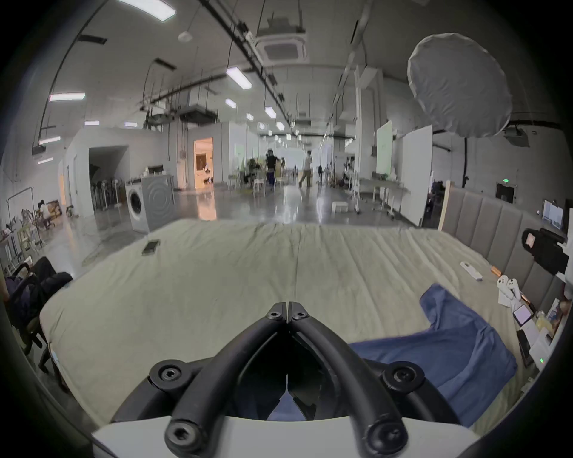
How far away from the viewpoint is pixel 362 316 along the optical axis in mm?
356

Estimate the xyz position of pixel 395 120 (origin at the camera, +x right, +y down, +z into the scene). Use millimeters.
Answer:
(4198, -4210, 4780)

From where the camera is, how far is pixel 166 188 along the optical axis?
211.5cm

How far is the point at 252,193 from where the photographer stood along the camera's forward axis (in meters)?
5.110

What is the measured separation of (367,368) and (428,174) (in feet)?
10.090

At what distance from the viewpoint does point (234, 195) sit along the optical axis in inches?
193.52

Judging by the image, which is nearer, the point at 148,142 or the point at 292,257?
the point at 292,257

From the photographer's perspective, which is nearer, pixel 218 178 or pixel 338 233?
pixel 338 233

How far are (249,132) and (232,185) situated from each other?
293.2 centimetres

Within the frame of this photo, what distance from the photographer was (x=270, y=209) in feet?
11.228

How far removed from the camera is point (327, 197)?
469.7 cm

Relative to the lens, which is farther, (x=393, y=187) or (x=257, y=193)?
(x=257, y=193)

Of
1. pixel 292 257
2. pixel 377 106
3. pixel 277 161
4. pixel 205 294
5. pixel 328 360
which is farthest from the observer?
pixel 277 161

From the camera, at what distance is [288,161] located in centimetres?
681.2

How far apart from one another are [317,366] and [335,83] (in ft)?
25.467

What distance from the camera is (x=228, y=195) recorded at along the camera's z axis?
16.707ft

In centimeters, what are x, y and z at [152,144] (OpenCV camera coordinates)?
(-551.0, -350.4, 496.3)

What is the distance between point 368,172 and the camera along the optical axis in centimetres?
516.7

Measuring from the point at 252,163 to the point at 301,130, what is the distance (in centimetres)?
301.8

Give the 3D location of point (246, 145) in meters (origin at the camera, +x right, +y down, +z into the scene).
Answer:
(-1.864, -3.898, 7.072)

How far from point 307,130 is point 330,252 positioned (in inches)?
302.86

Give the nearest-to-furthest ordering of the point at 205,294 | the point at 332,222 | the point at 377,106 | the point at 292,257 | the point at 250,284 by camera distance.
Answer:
the point at 205,294 → the point at 250,284 → the point at 292,257 → the point at 332,222 → the point at 377,106

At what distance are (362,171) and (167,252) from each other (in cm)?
590.9
